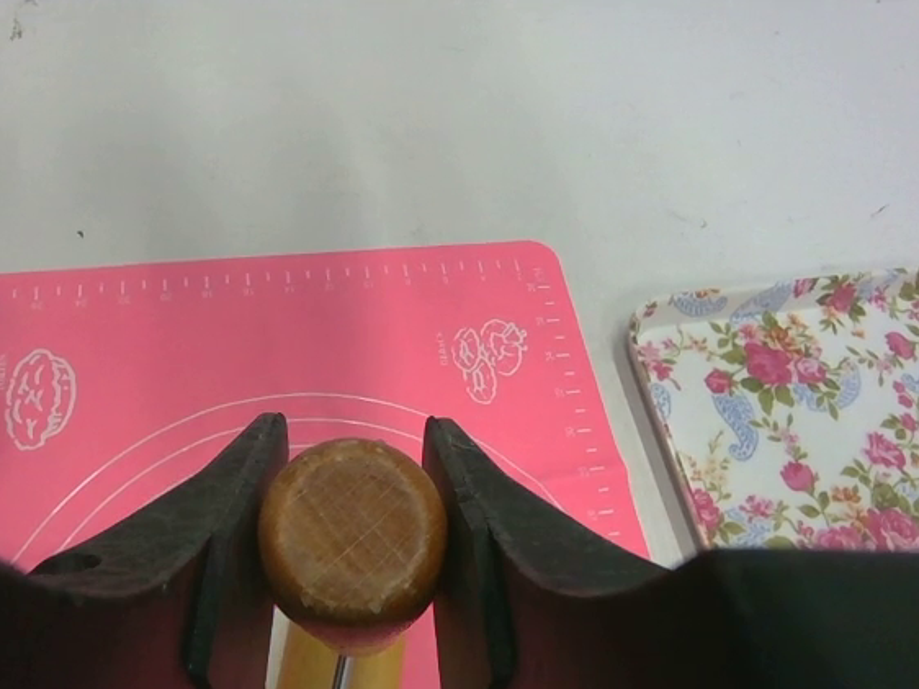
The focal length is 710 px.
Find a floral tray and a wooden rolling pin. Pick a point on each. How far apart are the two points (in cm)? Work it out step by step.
Floral tray: at (860, 414), depth ≈ 34.3 cm
Wooden rolling pin: at (350, 521), depth ≈ 9.6 cm
Difference across the image ≈ 24.3 cm
Depth difference = 34.3 - 9.6 = 24.7 cm
Total distance = sqrt(difference across the image^2 + depth difference^2) = sqrt(24.3^2 + 24.7^2) = 34.6 cm
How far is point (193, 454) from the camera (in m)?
0.302
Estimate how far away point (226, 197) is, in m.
0.366
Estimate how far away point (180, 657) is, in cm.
6.7
